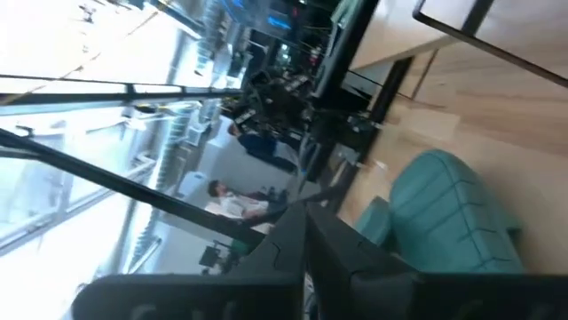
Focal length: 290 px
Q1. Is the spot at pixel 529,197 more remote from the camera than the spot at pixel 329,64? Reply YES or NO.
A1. NO.

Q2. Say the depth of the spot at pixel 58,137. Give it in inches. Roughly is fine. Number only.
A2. 102

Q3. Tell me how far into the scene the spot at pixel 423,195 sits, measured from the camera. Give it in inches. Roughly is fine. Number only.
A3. 12

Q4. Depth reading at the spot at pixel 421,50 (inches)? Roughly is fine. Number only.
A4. 11

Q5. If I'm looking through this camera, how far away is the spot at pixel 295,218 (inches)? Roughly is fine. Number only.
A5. 3

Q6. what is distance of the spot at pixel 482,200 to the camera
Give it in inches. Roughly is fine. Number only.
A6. 10

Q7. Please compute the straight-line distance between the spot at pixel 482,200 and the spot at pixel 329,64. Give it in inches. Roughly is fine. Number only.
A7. 34

